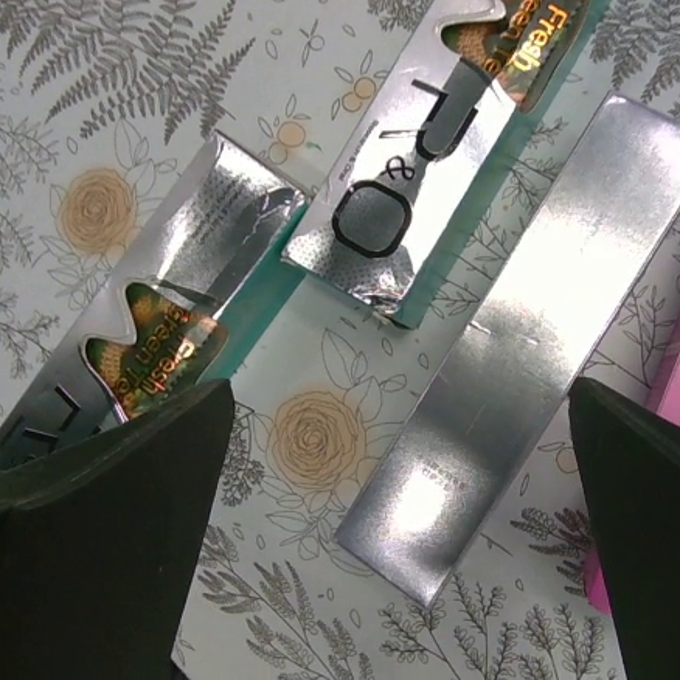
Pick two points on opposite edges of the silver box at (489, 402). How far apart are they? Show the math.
Real span: about 16.4 cm
Opposite edges: (382, 574), (666, 118)
Apparent span = sqrt((666 - 382)^2 + (574 - 118)^2) = 537 px
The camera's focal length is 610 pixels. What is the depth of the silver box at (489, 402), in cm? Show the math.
Depth = focal length * real span / apparent span = 610 * 16.4 / 537 = 18.6 cm
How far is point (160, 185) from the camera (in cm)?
27.0
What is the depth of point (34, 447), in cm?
22.2
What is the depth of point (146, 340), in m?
0.218
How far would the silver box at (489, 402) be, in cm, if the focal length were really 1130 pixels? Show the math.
Depth = focal length * real span / apparent span = 1130 * 16.4 / 537 = 34.5 cm
